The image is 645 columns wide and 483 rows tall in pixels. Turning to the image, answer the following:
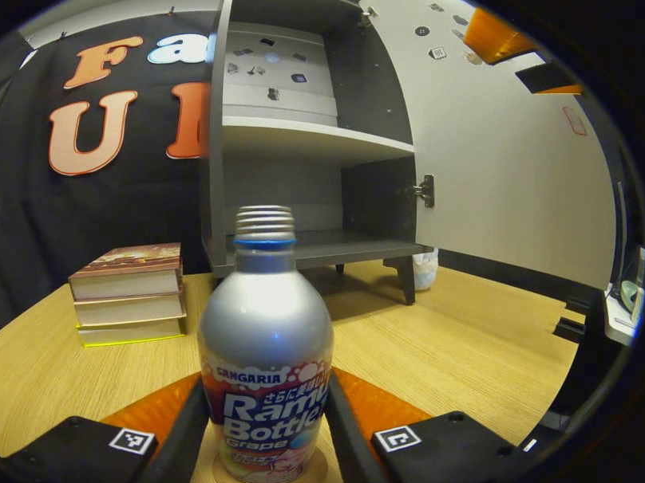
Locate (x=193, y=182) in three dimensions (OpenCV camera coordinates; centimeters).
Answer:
(-34.9, -19.4, 62.8)

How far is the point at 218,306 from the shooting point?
0.092 meters

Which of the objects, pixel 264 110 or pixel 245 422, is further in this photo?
pixel 264 110

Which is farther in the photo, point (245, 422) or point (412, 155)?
point (412, 155)

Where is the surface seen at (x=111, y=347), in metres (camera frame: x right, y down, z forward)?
(-0.291, 0.173, 0.239)

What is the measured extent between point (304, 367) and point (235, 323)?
0.110 feet

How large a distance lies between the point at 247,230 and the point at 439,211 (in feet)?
1.260

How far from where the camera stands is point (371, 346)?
1.107 ft

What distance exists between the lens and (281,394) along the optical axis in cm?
8.3

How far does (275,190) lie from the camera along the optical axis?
22.80 inches

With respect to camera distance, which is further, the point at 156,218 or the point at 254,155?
the point at 156,218

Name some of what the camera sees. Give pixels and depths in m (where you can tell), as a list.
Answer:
- round brown coaster (316, 476)
- grey cabinet (304, 127): 0.306 m
- table (457, 351): 0.311 m
- silver bottle (266, 342): 0.083 m

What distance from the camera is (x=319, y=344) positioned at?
0.311 feet

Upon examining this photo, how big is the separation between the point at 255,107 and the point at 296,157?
21.2 cm

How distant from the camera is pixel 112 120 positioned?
477 millimetres

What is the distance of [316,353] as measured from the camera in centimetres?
9.2

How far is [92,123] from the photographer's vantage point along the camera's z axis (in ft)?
1.452

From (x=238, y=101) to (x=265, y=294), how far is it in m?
0.614
